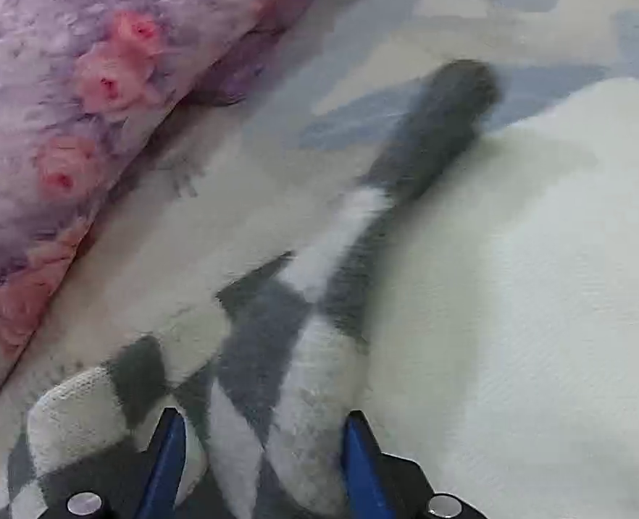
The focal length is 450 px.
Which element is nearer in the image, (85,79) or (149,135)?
(85,79)

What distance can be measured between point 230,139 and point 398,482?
26.0 cm

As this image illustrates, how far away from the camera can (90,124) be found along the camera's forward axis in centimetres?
24.0

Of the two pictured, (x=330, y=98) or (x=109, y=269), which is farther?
(x=330, y=98)

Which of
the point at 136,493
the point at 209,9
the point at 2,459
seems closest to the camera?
the point at 136,493

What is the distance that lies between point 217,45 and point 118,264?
7.08 inches

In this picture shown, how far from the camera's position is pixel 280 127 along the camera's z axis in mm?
295

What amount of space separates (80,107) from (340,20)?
23.6 centimetres

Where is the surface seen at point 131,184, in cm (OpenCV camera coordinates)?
(-13.1, -5.5, 29.3)

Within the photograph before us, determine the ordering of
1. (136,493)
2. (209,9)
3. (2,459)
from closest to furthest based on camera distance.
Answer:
(136,493)
(2,459)
(209,9)

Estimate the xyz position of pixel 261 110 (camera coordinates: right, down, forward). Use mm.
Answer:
(-39, -108, 308)

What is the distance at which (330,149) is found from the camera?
10.86 inches

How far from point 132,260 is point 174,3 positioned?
0.574 ft

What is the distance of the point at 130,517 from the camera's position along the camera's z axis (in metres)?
0.070

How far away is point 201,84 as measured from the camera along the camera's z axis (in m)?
0.329

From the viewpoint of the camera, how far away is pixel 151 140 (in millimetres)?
313

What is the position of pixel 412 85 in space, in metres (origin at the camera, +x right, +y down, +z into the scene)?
(0.068, -0.123, 0.294)

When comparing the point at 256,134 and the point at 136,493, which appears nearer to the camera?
the point at 136,493

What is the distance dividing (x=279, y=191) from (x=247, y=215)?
24 millimetres

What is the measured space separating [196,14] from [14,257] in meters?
0.201

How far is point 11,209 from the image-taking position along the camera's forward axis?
218mm

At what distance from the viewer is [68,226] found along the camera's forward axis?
0.260m

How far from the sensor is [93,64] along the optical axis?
8.99 inches
